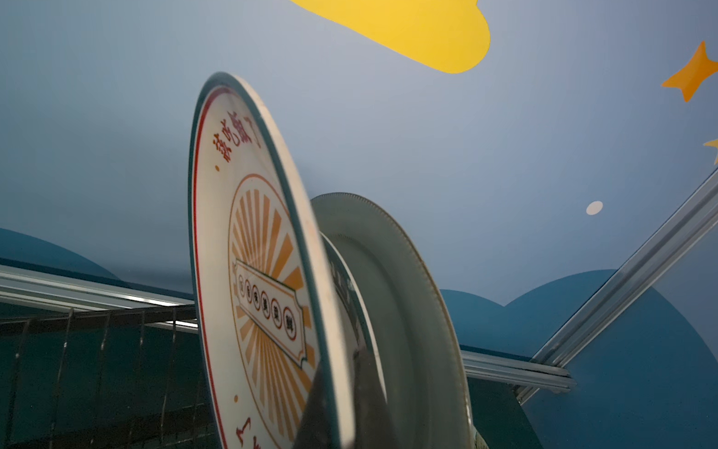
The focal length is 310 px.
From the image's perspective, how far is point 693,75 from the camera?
0.433 metres

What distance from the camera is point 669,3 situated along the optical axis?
0.370 m

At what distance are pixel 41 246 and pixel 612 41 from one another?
78.5 cm

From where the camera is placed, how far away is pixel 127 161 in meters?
0.354

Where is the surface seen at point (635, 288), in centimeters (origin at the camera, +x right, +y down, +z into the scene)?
(50.3, 10.7, 63.0)

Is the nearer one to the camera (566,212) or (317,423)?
(317,423)

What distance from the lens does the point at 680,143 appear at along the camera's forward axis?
1.632 ft

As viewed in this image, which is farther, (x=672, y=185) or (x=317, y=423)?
(x=672, y=185)

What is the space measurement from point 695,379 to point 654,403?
0.072m

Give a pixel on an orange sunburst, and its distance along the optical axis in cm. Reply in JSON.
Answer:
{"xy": [258, 248], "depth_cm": 14.9}

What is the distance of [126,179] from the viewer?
36.5 centimetres

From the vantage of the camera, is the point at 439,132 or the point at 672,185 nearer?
the point at 439,132

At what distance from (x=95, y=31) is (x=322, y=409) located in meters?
0.393

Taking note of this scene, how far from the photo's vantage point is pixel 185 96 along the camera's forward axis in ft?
1.060

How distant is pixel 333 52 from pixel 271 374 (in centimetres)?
30.2

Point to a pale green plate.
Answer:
[406,305]

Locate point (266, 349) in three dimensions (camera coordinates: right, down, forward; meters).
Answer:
(-0.047, 0.057, 0.155)

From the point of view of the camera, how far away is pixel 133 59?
0.963ft

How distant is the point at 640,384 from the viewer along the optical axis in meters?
0.619
